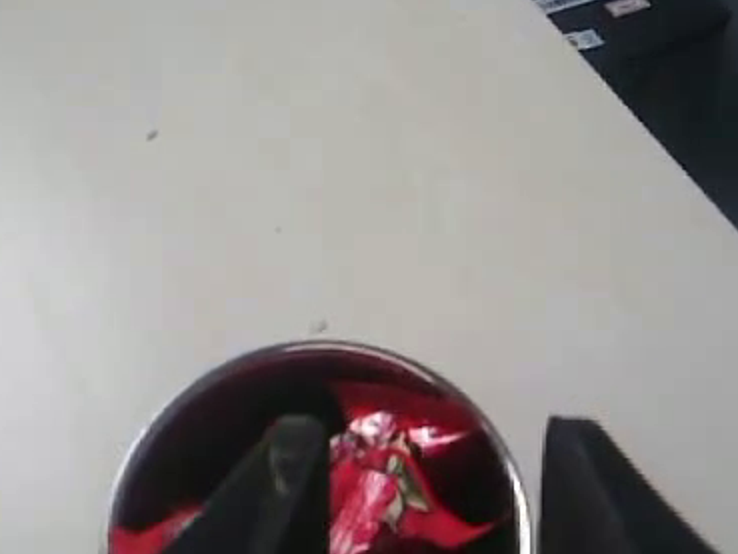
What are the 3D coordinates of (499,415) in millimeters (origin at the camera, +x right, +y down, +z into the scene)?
(34, 36, 258)

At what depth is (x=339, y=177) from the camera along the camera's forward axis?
30.6 centimetres

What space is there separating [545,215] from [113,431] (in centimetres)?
14.0

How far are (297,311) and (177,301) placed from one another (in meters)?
0.032

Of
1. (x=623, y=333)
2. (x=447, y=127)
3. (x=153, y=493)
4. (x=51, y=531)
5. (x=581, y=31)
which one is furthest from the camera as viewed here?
(x=581, y=31)

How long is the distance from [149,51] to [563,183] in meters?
0.146

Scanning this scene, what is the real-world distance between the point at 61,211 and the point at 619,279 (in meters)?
0.163

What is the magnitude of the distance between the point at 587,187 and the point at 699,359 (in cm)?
6.9

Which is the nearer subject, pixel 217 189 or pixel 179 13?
pixel 217 189

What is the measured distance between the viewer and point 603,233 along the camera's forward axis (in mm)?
299

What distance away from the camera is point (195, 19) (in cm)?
34.9

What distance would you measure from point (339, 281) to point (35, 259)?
8.3 cm

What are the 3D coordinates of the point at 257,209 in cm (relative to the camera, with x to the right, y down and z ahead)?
(-3.3, -2.0, 29.6)

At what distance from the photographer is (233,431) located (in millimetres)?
176

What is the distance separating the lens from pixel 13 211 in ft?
0.948

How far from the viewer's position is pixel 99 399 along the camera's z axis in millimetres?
254

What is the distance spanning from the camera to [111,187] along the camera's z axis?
0.297m

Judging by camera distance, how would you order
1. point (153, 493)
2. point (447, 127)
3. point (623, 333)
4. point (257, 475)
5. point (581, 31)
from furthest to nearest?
point (581, 31) > point (447, 127) > point (623, 333) > point (153, 493) > point (257, 475)

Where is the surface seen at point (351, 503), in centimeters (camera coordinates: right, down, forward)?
(-0.2, 3.3, 14.7)

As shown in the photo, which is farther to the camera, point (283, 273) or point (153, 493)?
point (283, 273)

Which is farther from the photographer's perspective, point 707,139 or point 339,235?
point 707,139

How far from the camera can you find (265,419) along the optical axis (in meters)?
0.179

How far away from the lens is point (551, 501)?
0.361 feet
